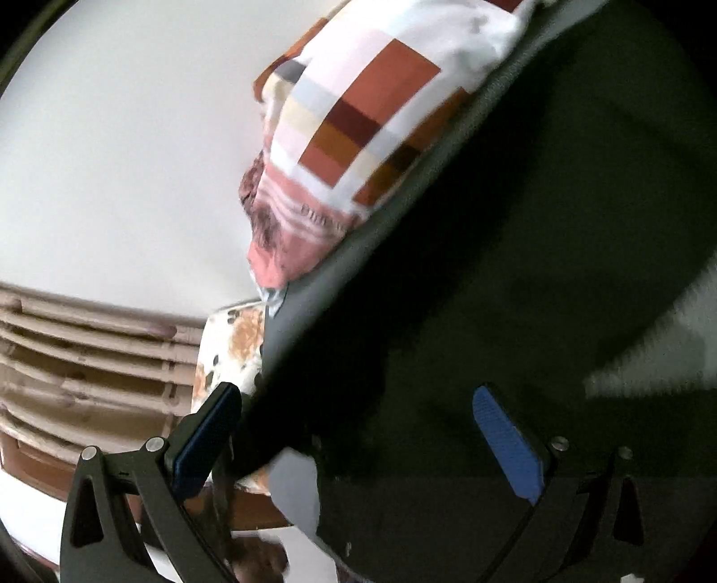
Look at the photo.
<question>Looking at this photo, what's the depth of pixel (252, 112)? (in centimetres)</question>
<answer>Pixel (252, 112) sits about 33.2 cm away.</answer>
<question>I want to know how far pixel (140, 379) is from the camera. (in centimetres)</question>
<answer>It's about 83.3 cm away.</answer>
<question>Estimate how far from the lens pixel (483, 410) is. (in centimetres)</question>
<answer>Depth: 10.2 cm.</answer>
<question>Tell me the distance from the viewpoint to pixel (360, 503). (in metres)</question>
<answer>It's 0.251 m away.</answer>
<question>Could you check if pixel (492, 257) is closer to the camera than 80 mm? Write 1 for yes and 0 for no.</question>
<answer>0</answer>
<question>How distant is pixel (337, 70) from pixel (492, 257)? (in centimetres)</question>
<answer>approx 21.4 cm</answer>
